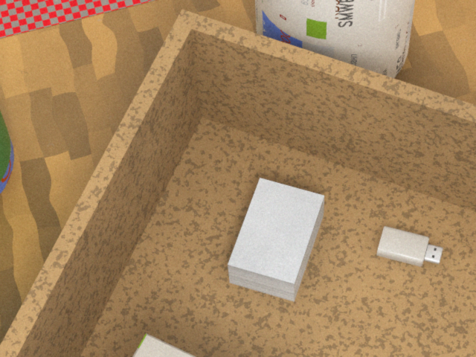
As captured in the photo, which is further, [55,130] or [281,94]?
[55,130]

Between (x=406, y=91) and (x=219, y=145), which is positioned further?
(x=219, y=145)

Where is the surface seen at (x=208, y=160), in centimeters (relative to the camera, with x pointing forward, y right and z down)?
(60.4, -1.4, -0.8)

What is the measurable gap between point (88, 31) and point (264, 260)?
16.5cm

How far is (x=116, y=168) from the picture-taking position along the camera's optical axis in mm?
521

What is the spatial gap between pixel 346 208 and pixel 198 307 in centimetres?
8.2

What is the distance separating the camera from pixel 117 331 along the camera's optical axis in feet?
1.853

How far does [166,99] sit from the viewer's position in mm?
553

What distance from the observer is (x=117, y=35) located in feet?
2.117

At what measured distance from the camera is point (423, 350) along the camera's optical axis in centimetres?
55.5

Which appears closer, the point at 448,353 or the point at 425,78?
the point at 448,353

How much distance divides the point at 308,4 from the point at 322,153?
3.09 inches

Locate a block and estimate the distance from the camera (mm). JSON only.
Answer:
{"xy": [276, 239], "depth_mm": 562}

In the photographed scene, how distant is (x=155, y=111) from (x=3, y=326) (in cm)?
11.9

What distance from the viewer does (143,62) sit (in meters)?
0.637

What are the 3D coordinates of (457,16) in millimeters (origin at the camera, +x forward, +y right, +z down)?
(643, 109, -80)

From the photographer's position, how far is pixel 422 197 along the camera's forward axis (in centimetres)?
59.1

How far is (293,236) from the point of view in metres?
0.562
